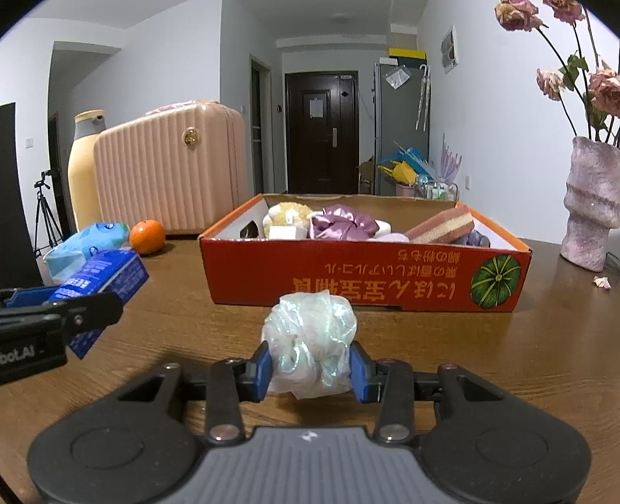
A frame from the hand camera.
what is distance of the iridescent scrunchie to the camera
Answer in a sentence.
Answer: The iridescent scrunchie sits about 0.128 m away.
Where in the image can you see the layered sponge?
Answer: (441, 228)
Point to the purple satin scrunchie.
Answer: (343, 224)
